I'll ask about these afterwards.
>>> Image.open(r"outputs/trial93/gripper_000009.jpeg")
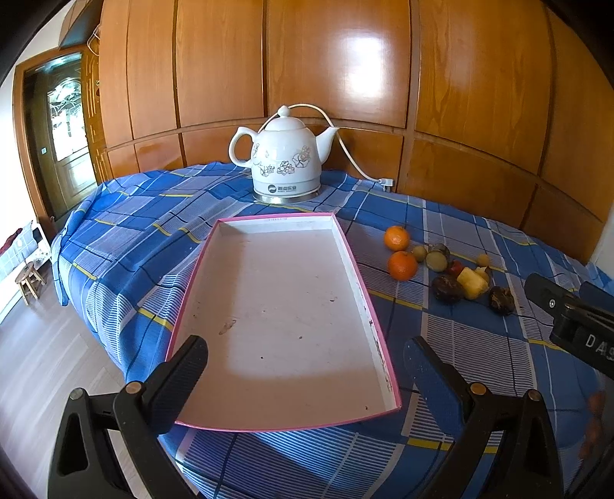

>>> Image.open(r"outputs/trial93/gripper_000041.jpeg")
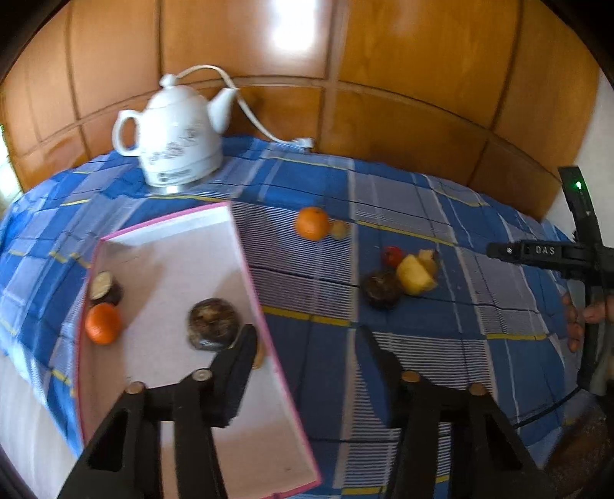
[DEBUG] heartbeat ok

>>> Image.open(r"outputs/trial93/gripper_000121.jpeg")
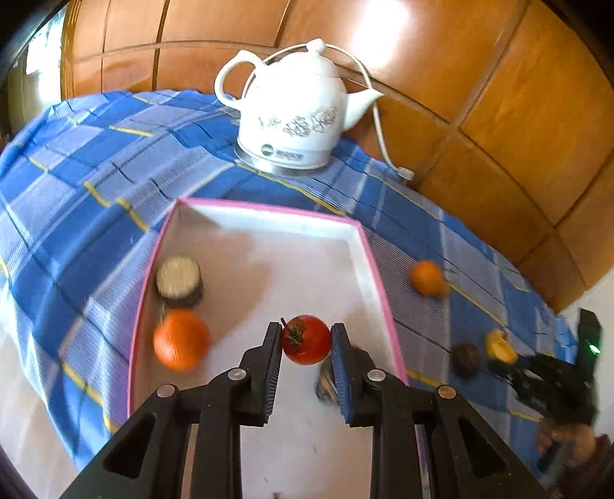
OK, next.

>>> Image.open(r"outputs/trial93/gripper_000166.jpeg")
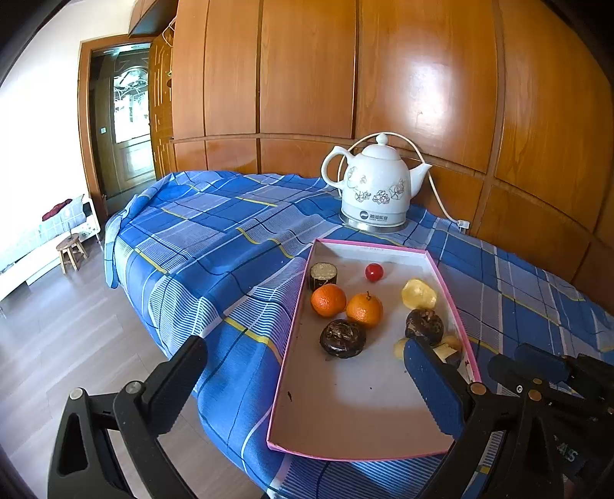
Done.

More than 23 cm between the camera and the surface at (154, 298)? Yep.
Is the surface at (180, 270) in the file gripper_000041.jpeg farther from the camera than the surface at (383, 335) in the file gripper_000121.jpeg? Yep.
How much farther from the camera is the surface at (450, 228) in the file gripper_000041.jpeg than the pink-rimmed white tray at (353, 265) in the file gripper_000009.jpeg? 7.6 cm.
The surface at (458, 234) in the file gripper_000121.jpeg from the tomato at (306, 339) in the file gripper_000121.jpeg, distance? 42.8 cm.
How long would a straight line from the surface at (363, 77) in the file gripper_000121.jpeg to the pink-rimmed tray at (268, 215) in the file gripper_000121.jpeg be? 35.8 cm.
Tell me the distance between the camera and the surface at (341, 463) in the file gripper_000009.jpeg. 13.7 cm.
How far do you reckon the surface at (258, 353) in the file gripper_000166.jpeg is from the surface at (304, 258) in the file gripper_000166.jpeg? 17.9 cm.
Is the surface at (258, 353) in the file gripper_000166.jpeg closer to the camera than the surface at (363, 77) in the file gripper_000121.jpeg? Yep.
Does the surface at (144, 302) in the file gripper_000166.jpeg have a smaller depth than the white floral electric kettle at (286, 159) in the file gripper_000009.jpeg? Yep.
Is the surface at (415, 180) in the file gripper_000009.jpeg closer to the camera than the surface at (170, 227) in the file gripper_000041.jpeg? Nope.
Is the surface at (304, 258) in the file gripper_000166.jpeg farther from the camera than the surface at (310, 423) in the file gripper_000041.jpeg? Yep.
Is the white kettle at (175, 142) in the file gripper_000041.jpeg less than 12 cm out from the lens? Nope.
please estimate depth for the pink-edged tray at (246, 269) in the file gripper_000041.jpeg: 20.9 cm.
